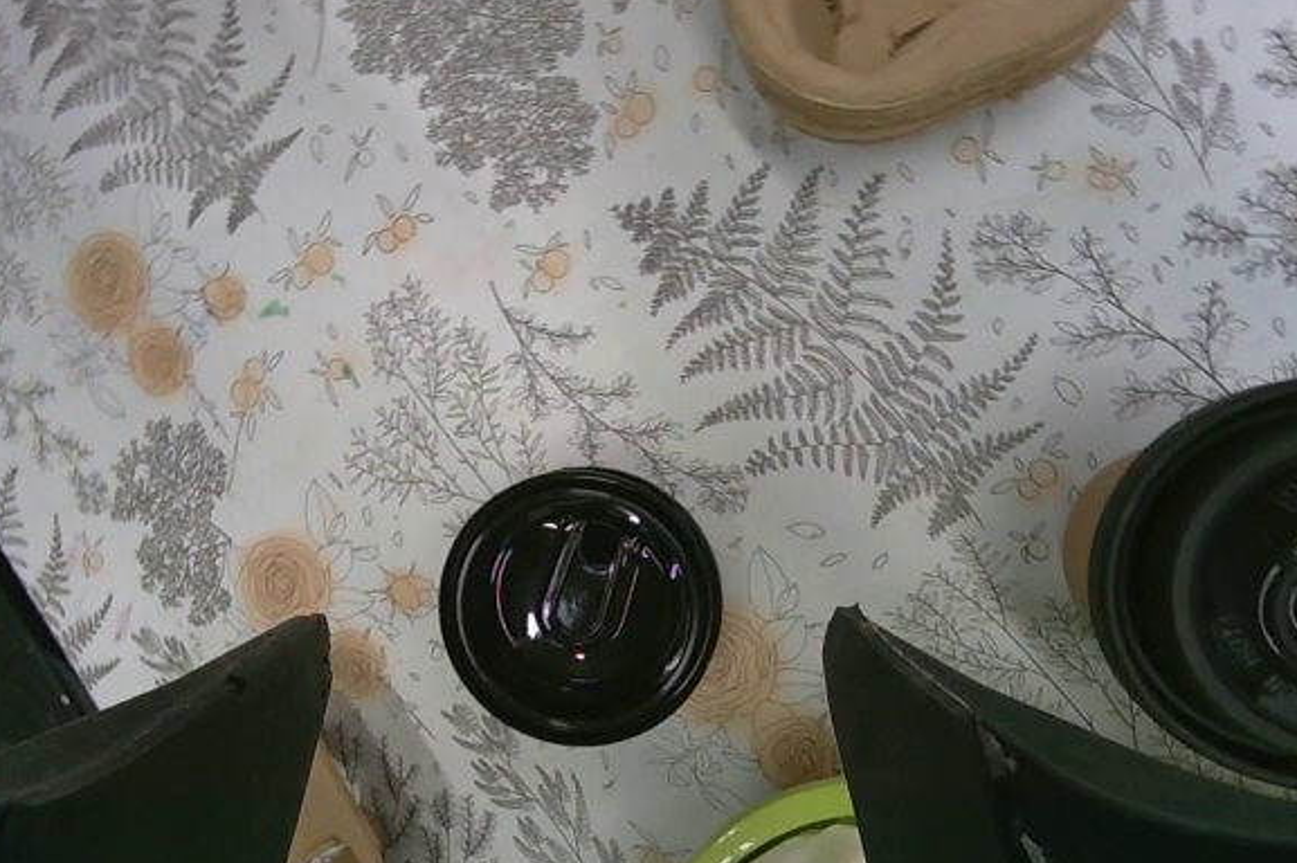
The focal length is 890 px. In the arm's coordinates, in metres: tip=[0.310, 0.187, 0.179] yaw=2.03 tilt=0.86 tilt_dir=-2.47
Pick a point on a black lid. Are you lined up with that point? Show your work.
Black lid: at (581, 601)
Where the gripper would land, going straight down: (681, 569)
Gap right in the picture ~ -0.036 m
Gap up in the picture ~ -0.012 m
Picture right, in the arm's axes = (cos(yaw), sin(yaw)) = (cos(2.03), sin(2.03)) = (-0.443, 0.896)
Picture up, in the arm's axes = (-sin(yaw), cos(yaw)) = (-0.896, -0.443)
Move = gap right * picture right + gap up * picture up = -0.036 * (-0.443, 0.896) + (-0.012) * (-0.896, -0.443) = (0.027, -0.027) m
Goal = tip + move = (0.310, 0.187) + (0.027, -0.027) = (0.337, 0.160) m
Distance to move = sqrt(0.027**2 + (-0.027)**2) = 0.038 m
Lined up (within 0.02 m)? 0.038 >= 0.02, so no
